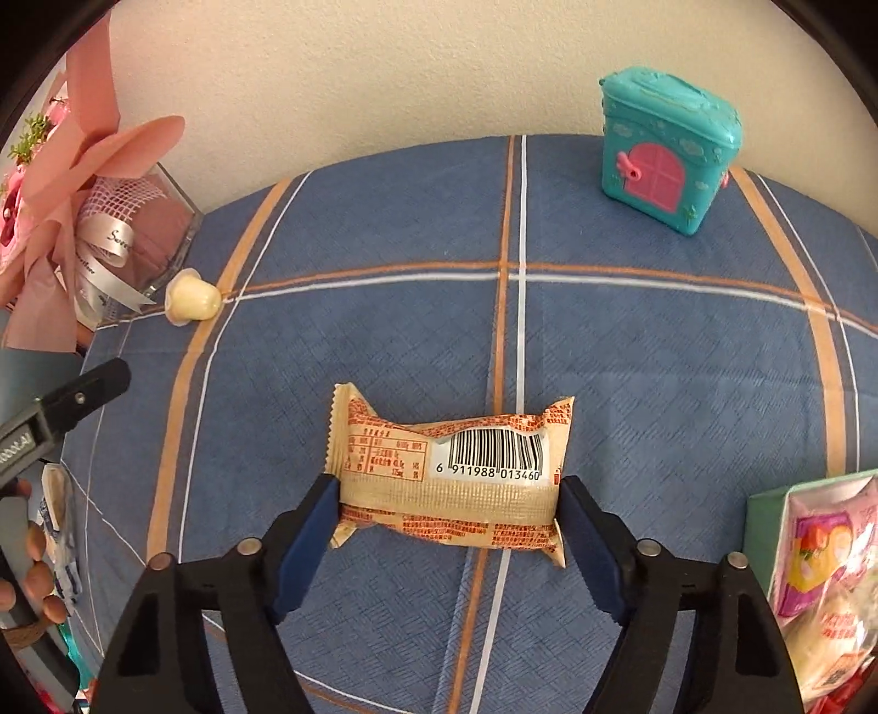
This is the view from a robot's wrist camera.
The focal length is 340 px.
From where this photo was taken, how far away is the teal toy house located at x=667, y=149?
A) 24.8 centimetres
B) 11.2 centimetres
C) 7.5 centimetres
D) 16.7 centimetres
B)

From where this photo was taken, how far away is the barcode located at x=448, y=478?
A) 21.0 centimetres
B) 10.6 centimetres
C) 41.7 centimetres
B)

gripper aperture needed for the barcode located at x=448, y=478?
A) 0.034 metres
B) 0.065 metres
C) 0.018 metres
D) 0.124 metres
C)

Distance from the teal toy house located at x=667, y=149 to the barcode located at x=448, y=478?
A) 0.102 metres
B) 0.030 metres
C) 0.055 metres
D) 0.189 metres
D)

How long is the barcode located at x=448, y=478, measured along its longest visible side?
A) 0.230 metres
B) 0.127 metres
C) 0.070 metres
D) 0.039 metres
D)

